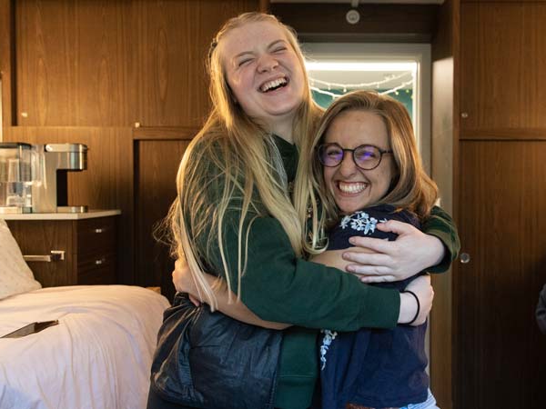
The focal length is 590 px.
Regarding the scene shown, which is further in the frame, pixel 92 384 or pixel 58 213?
pixel 58 213

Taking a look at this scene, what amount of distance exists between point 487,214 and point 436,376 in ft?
3.36

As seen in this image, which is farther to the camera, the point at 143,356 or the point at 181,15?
the point at 181,15

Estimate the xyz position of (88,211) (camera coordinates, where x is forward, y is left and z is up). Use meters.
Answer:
(3.30, 0.99, -0.04)

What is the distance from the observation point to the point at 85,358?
2070 mm

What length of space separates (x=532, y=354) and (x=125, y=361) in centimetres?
242

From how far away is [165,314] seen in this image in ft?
4.27

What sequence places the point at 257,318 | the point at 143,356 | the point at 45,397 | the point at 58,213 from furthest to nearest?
1. the point at 58,213
2. the point at 143,356
3. the point at 45,397
4. the point at 257,318

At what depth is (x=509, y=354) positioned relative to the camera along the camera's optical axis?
11.4 ft

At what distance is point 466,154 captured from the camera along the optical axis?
11.4 ft

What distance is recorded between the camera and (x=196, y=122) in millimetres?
3510

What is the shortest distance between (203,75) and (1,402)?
7.34 ft

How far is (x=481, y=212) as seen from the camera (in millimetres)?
3468

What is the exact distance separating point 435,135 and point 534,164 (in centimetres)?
61

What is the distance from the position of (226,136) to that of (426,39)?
9.56ft

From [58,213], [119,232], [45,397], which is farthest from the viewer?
[119,232]

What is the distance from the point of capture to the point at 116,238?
11.5 ft

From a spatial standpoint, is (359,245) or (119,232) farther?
(119,232)

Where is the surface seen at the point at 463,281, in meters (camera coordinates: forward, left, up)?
(3.47, -1.14, -0.46)

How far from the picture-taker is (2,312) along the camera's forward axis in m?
2.23

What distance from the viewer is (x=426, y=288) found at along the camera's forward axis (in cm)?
116

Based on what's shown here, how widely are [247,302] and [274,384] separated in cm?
16

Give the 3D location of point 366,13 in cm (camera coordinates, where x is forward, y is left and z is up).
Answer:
(364, -58, 119)
